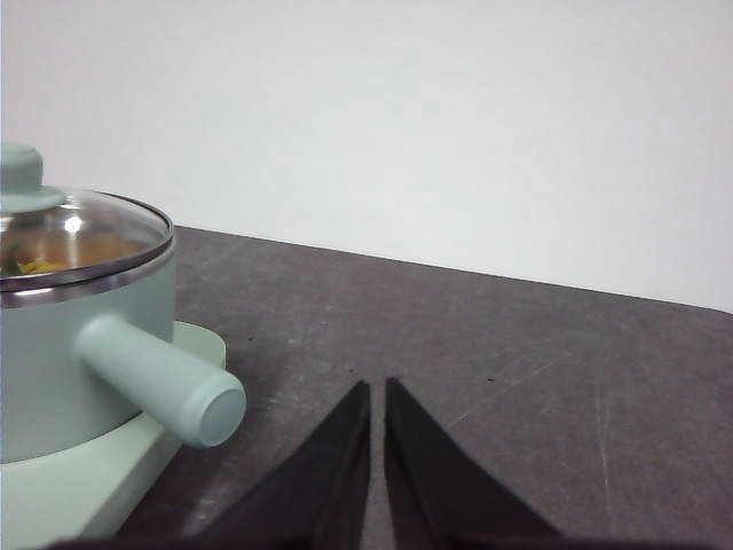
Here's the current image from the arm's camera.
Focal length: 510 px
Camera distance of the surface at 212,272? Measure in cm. around 63cm
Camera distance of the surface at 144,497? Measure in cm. around 30cm
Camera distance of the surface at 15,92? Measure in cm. around 75cm
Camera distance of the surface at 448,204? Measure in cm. around 72cm
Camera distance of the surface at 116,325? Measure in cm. around 24cm
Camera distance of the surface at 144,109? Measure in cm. around 73cm
